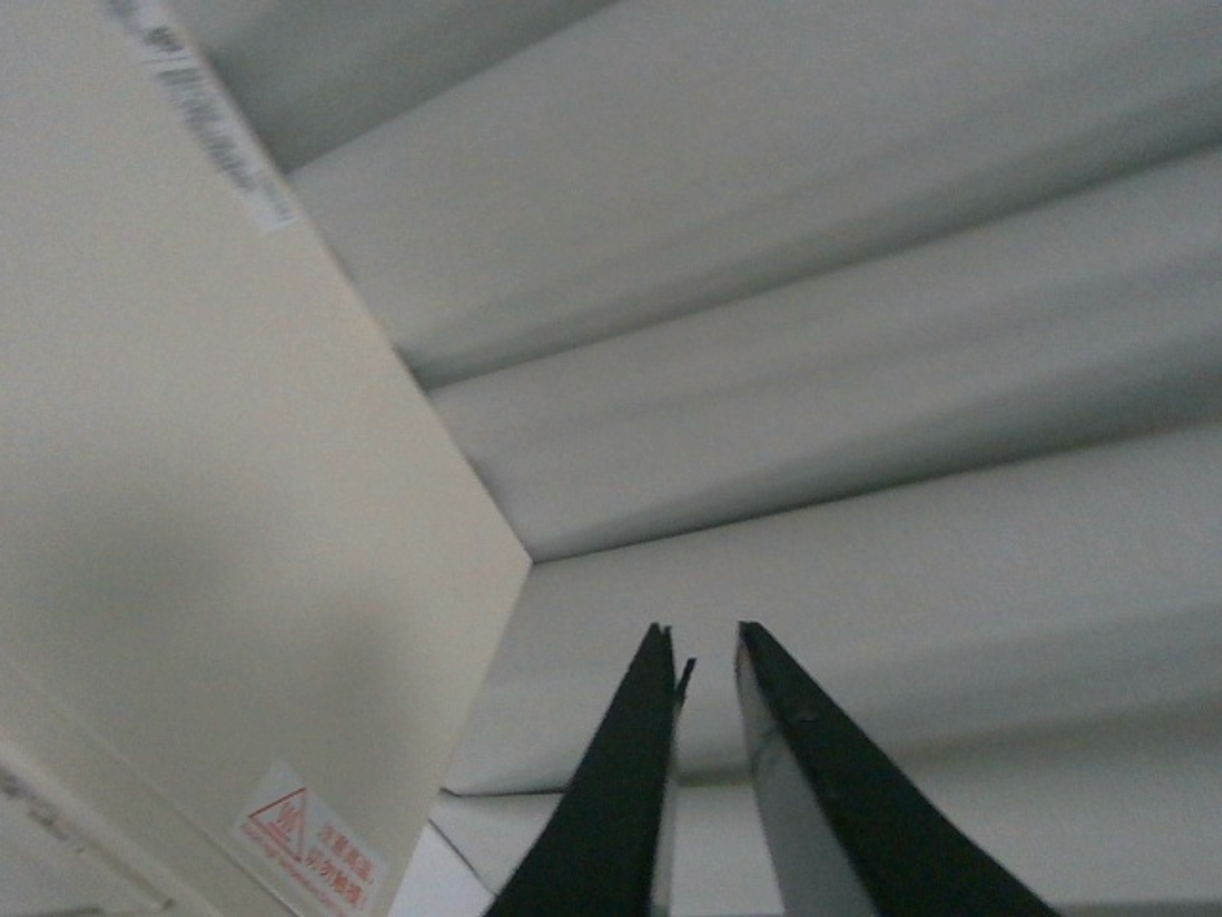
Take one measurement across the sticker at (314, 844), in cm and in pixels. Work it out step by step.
Actual size ≈ 2.3 cm
Opposite edges: (281, 880), (339, 818)
Size in pixels = sqrt((339 - 281)^2 + (880 - 818)^2) = 85 px
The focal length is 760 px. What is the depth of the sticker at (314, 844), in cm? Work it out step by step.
Depth = focal length * actual size / size in pixels = 760 * 2.3 / 85 = 20.6 cm
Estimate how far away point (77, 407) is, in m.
0.190
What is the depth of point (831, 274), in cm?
26.6
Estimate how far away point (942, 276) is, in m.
0.257
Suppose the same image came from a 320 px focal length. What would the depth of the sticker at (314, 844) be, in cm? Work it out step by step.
Depth = focal length * actual size / size in pixels = 320 * 2.3 / 85 = 8.7 cm
